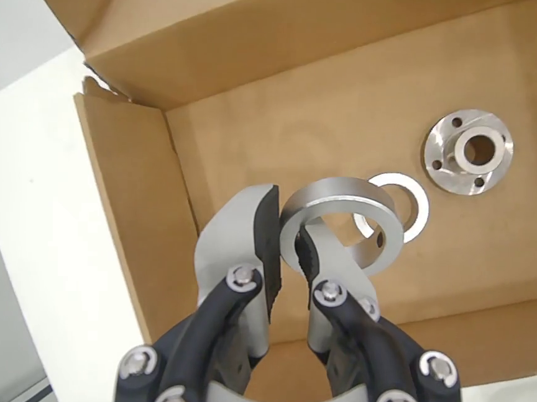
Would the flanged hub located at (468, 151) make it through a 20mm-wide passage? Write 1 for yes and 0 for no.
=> 0
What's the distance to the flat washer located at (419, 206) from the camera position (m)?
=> About 0.194m
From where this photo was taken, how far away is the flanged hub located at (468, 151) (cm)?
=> About 19.4cm
